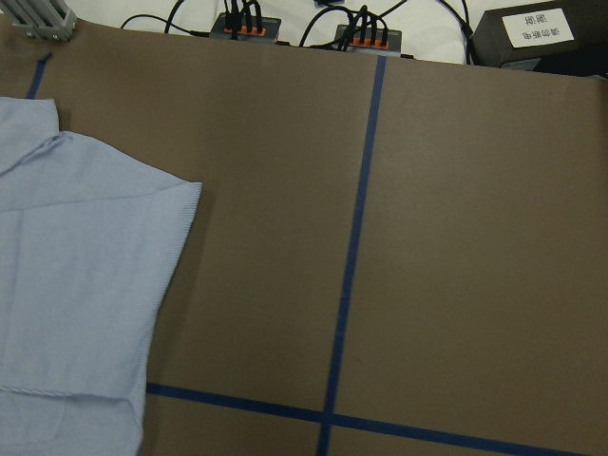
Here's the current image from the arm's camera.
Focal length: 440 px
At what distance from the camera does the spot at pixel (x=38, y=430) appear? Give it in centimeters.
40.9
What's the depth to the spot at pixel (x=349, y=63)? Give it in centimeters.
51.1
Calculate the distance from the spot at pixel (x=419, y=312) to the spot at pixel (x=38, y=430). Give it in centimeters.
37.8
depth from camera for the spot at pixel (x=419, y=312)
Give it in centimeters.
43.2
Find the distance between the spot at pixel (x=45, y=373) and the camera. Give it in centimeters.
41.8
Which is farther from the spot the photo was taken from, the spot at pixel (x=346, y=368) or the spot at pixel (x=565, y=114)?
spot at pixel (x=565, y=114)
How far off is the spot at pixel (x=113, y=212) from whoever took this picture? Give it in centimeters.
47.0
